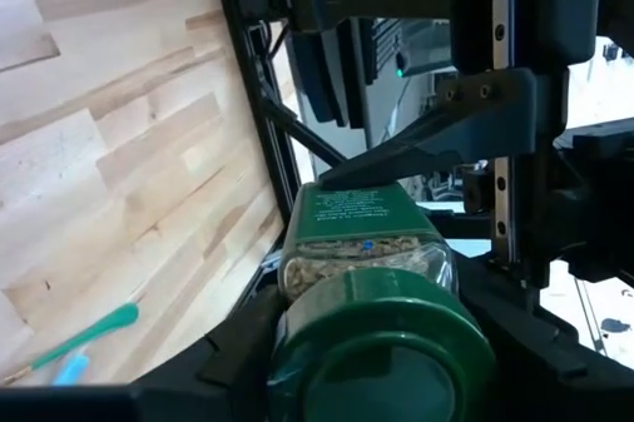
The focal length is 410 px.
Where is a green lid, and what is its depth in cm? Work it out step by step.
Pixel: (382, 358)
Opposite edges: (273, 359), (493, 359)
Apparent size = 493 - 273 = 220 px
True size ≈ 4.0 cm
Depth = focal length × true size / apparent size = 410 × 4.0 / 220 = 7.5 cm
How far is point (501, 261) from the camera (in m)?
0.185
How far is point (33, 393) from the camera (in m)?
0.036
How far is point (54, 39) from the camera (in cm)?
32.7
